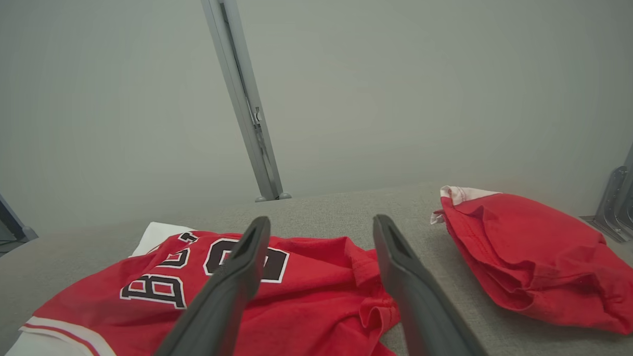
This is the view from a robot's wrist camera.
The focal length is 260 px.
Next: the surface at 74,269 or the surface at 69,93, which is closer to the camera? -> The surface at 74,269.
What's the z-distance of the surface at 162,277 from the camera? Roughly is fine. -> Approx. 22 cm.
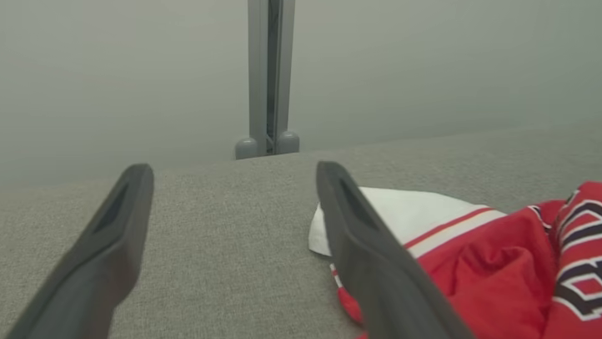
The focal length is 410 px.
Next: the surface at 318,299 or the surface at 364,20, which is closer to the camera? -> The surface at 318,299.
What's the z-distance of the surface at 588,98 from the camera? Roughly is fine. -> Approx. 87 cm.
